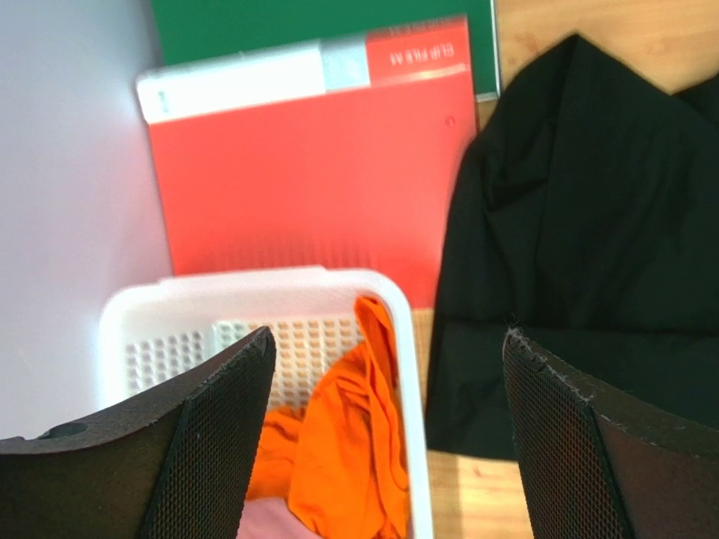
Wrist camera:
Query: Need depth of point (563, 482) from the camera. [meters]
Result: 0.090 m
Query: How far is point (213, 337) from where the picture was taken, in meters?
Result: 0.503 m
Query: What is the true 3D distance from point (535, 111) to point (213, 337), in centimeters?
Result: 37.2 cm
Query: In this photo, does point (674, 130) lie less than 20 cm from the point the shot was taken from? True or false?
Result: false
